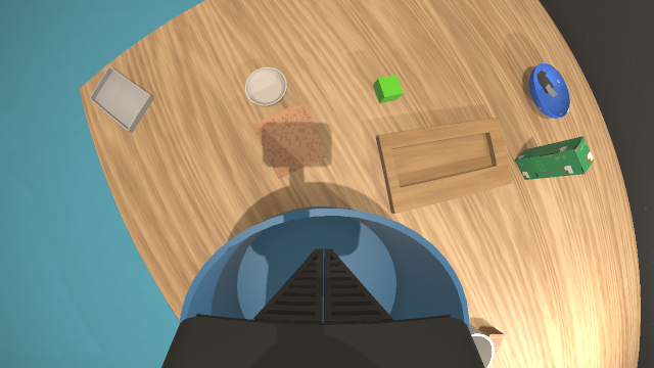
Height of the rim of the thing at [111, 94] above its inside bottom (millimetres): 10mm
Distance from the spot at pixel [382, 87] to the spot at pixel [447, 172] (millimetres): 134mm
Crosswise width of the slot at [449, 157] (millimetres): 47mm
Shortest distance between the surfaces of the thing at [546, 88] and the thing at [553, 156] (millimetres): 64mm
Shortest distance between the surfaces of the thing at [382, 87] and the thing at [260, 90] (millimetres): 108mm
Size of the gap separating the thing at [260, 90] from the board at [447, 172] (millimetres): 121mm
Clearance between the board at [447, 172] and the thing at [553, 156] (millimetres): 24mm
